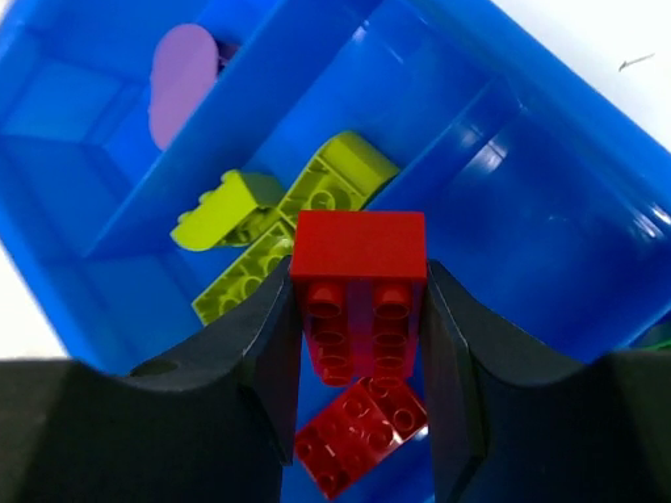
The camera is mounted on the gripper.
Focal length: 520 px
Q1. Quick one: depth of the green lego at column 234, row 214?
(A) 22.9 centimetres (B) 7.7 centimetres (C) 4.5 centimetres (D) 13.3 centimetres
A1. A

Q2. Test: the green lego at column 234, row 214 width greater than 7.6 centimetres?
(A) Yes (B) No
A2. B

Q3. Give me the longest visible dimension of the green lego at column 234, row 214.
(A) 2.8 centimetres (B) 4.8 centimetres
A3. B

